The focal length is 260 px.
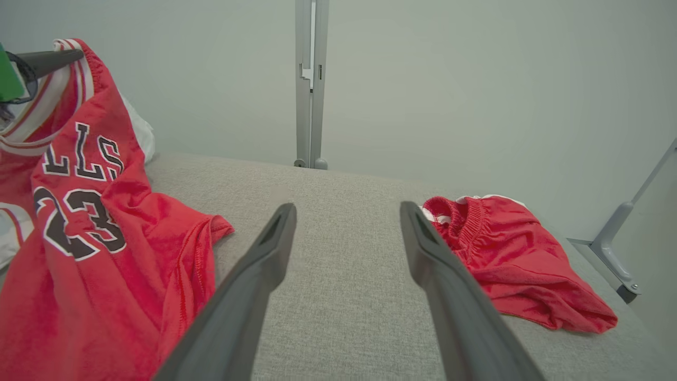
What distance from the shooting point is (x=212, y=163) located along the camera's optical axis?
0.441m

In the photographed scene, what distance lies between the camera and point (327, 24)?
626 millimetres

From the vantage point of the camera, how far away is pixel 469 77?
64.8 cm

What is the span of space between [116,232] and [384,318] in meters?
0.262

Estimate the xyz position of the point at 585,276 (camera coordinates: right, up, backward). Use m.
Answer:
(0.303, -0.105, -0.306)

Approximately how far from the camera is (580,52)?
1.929 ft

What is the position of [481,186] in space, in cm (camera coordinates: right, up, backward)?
(43.8, 1.1, -78.6)

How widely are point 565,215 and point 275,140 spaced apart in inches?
36.85

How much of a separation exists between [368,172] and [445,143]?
0.236 metres

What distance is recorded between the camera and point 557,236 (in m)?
0.371

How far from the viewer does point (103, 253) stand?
8.38 inches

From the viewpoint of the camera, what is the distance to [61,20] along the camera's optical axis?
655mm

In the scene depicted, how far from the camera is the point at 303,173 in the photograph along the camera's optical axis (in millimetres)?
444

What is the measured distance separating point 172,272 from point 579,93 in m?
0.915

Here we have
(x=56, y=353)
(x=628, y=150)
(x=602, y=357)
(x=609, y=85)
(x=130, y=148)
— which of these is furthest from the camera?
(x=628, y=150)

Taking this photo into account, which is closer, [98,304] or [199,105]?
[98,304]

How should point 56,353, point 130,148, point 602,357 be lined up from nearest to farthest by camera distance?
1. point 56,353
2. point 602,357
3. point 130,148

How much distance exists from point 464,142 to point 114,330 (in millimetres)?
791

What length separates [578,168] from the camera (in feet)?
2.375

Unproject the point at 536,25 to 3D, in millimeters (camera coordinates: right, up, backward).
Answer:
(460, 379, -576)

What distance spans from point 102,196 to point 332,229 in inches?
9.51

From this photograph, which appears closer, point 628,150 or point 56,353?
point 56,353

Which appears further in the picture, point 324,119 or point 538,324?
point 324,119
